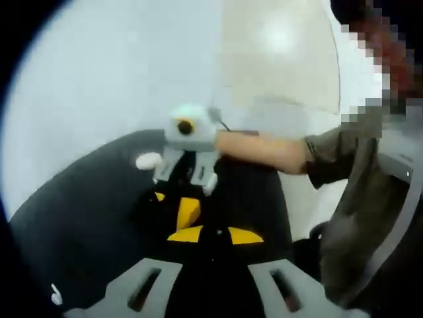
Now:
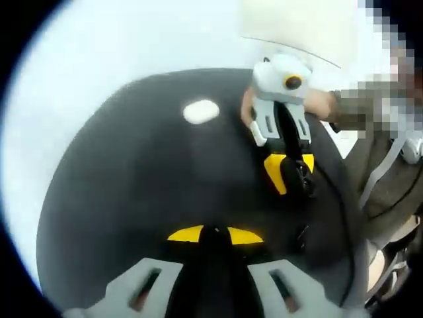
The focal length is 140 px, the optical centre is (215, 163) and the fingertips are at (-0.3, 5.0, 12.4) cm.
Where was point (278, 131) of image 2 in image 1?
[170, 175]
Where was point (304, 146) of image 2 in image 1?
[197, 192]
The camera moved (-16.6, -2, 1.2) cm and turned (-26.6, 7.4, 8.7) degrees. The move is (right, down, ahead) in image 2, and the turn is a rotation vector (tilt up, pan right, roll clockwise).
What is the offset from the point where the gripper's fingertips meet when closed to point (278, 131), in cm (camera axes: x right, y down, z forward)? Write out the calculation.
Match in image 1: (170, 175)
Lens distortion: small
Corrected for the turn = (170, 175) rotated by (26.6, -7.4, -8.7) degrees = (143, 116)
Shift in x = 143 − 278 = -135 px
Pixels from centre = 143 − 215 = -72 px
Depth = (focal length × move right − pixels from centre × move ahead) ÷ shift = (140 × (-16.6) − (-72) × 1.2) ÷ (-135) = (-2324 − (-86.4)) ÷ (-135) = -2237.6 ÷ (-135) = 16.6 cm
Right of the camera ≈ 8.2 cm
Down from the camera ≈ -4.2 cm
From the fingertips = (right, down, depth) − fingertips = (8.2, -4.2, 16.6) − (-0.3, 5.0, 12.4) = (8.5, -9.2, 4.2) cm
Would closing now pinch that exact spot? no
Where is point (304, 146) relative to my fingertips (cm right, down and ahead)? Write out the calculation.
Match in image 1: (197, 192)
Lens distortion: too large to triangulate
Estimated depth ≈ 15.6 cm
Right of the camera ≈ 11.6 cm
Down from the camera ≈ -2.2 cm
From the fingertips = (right, down, depth) − fingertips = (11.6, -2.2, 15.6) − (-0.3, 5.0, 12.4) = (11.9, -7.2, 3.2) cm
Would closing now pinch that exact spot? no
